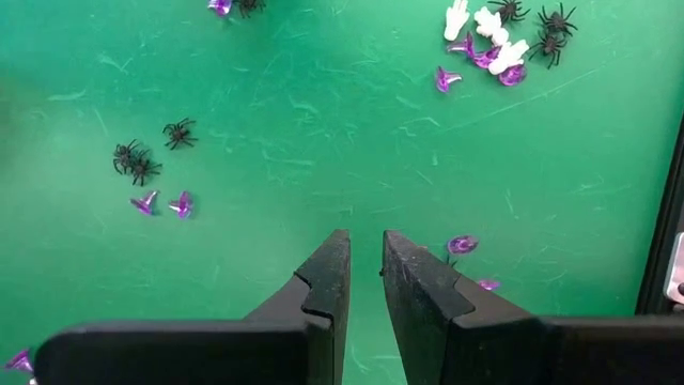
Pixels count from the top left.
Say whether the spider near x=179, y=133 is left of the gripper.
yes

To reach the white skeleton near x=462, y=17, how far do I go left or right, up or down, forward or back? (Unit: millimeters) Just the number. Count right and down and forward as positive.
(+97, -91, +240)

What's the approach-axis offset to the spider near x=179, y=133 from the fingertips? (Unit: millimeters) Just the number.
222

